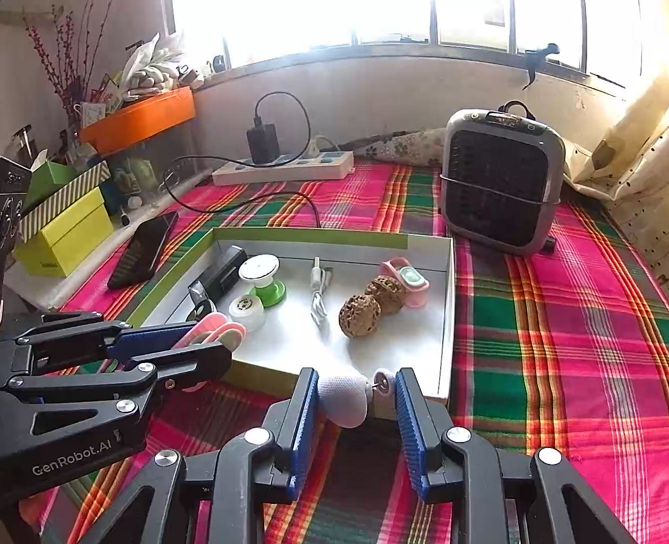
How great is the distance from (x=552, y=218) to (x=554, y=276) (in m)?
0.057

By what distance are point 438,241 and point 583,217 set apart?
0.952ft

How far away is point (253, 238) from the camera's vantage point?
11.90 inches

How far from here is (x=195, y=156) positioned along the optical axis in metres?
0.636

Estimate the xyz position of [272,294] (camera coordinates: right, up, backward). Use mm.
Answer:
(-53, -19, -256)

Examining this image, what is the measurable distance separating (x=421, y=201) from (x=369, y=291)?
0.684 feet

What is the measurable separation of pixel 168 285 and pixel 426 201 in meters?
0.319

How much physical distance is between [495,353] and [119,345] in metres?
0.233

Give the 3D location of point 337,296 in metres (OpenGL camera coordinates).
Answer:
(0.003, -0.020, -0.252)

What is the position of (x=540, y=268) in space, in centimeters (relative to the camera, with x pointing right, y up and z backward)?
(20.1, 0.7, -25.3)

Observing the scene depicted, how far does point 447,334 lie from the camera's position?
177 mm

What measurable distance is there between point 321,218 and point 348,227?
0.041 meters

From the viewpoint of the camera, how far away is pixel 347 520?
0.393 feet

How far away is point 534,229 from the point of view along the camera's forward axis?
23.5 centimetres

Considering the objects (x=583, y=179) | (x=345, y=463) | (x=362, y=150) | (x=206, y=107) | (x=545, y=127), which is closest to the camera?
(x=345, y=463)

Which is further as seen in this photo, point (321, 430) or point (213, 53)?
point (213, 53)

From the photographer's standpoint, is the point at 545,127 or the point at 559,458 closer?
the point at 559,458

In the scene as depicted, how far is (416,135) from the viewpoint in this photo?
0.463m

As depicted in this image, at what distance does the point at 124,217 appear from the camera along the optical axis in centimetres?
49.7

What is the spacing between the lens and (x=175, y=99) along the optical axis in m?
0.500

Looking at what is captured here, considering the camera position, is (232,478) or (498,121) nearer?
(232,478)

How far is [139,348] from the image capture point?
0.135 meters

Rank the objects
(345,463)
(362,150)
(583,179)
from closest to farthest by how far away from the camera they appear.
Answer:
1. (345,463)
2. (583,179)
3. (362,150)
